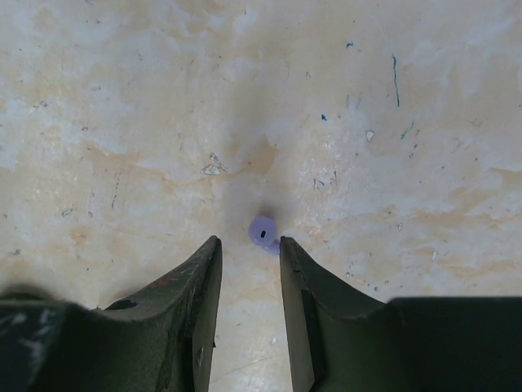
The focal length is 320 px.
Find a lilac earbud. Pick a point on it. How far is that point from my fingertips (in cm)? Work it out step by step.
Where the fingertips would meet: pixel (252, 242), depth ≈ 14.9 cm
Lilac earbud: pixel (263, 228), depth ≈ 17.5 cm
Ahead = object depth - fingertip depth = 17.5 - 14.9 = 2.6 cm
Right of the fingertips ≈ 0.5 cm
Down from the fingertips ≈ -0.4 cm
Distance = √(ahead² + right² + down²) = √(2.6² + 0.5² + (-0.4)²) = 2.7 cm
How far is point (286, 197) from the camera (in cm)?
17.6
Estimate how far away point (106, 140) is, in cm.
16.5
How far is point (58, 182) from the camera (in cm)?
17.1
